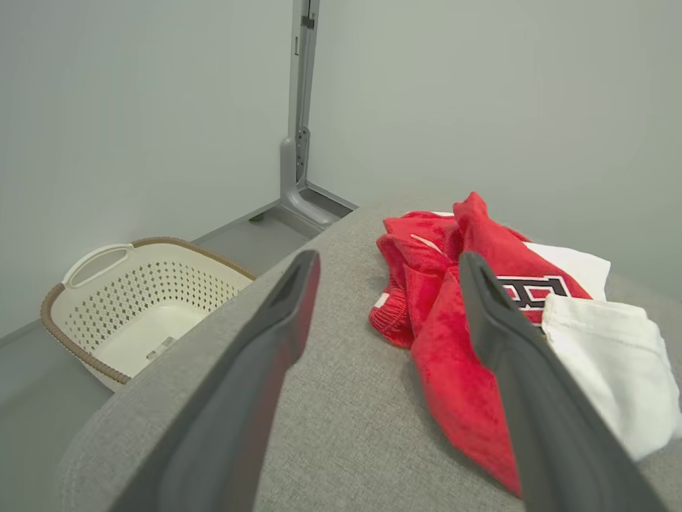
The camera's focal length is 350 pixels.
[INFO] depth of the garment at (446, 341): 9.0 in
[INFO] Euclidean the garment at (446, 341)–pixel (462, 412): 1.7 in
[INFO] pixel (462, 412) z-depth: 8.1 in
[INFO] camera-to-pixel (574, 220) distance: 25.8 in
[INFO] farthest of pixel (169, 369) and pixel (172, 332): Pixel (172, 332)
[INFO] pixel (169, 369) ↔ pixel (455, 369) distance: 8.0 in
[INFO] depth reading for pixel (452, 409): 8.2 in
